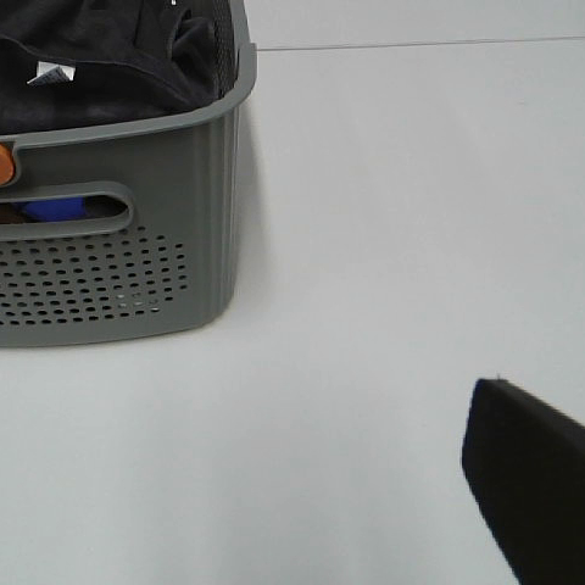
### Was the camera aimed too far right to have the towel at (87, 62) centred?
Yes.

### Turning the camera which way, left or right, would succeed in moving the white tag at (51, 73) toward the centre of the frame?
Left.

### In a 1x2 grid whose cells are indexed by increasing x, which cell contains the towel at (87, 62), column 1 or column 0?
Column 0.

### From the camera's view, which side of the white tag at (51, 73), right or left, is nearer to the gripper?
Right.

